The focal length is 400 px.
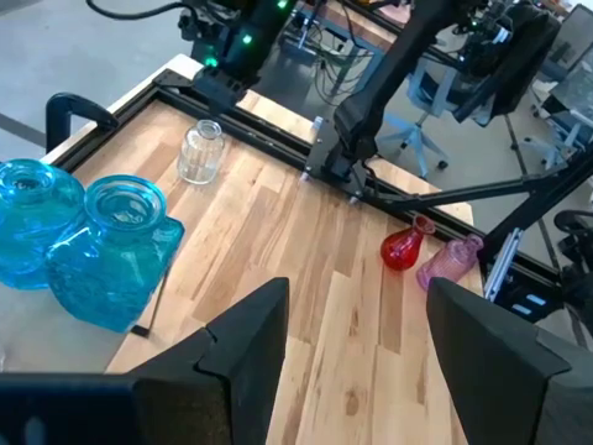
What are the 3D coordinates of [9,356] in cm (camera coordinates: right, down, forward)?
(-19.7, 9.3, 28.9)

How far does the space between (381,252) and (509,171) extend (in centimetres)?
313.4

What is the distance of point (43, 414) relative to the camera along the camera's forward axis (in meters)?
0.037

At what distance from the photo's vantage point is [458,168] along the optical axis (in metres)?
2.944

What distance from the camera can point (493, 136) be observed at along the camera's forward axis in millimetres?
3680

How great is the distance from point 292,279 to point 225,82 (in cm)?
29.4

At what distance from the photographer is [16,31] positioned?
208.9 centimetres

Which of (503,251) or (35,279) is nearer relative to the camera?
(35,279)

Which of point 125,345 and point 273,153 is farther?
point 273,153

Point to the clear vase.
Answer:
[200,151]

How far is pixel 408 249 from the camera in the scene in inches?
27.09

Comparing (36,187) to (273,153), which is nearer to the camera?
(36,187)

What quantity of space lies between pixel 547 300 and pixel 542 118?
469.7 centimetres

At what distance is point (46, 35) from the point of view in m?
2.165

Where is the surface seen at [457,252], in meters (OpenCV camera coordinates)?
(0.273, 0.051, 0.658)

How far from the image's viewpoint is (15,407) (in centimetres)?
3.7

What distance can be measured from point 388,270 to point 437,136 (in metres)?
2.759

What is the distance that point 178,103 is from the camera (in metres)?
0.766
